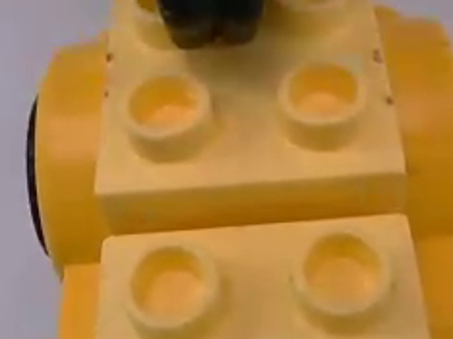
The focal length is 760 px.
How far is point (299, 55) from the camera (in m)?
0.08
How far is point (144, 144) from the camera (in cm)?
7.6
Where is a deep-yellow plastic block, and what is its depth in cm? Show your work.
Pixel: (275, 126)
Edges: (106, 102), (387, 78)
Apparent size = √((387 - 106)² + (102 - 78)²) = 282 px
True size ≈ 3.0 cm
Depth = focal length · true size / apparent size = 760 · 3.0 / 282 = 8.1 cm
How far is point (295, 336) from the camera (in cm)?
6.9
